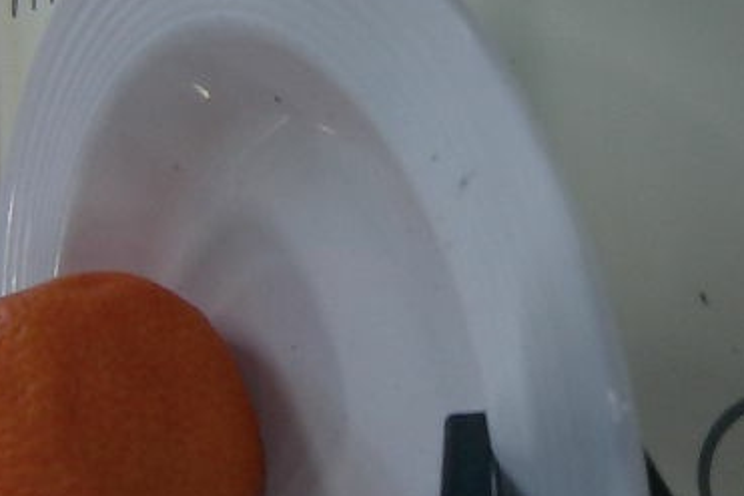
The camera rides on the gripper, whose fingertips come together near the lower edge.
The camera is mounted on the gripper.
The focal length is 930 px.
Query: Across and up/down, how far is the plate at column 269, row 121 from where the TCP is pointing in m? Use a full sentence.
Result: The in-plane displacement between the gripper axis and the plate amounts to 0.055 m to the left and 0.056 m up.
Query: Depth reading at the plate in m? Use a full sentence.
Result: The camera is separated from the plate by 0.199 m.
